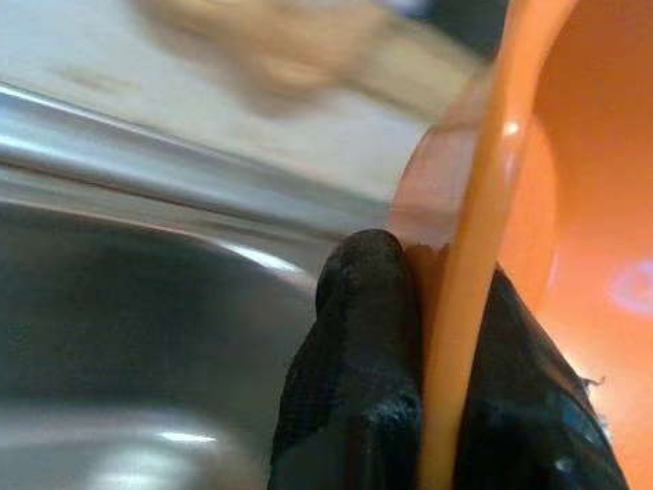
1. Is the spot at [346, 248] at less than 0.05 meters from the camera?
No.
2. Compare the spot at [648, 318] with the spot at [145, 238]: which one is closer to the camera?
The spot at [648, 318].
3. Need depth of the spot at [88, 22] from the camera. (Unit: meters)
0.344 meters.
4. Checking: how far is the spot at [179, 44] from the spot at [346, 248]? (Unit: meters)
0.335 meters.
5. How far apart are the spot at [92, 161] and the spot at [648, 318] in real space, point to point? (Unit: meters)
0.314 meters.
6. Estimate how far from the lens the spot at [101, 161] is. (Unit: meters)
0.356 meters.
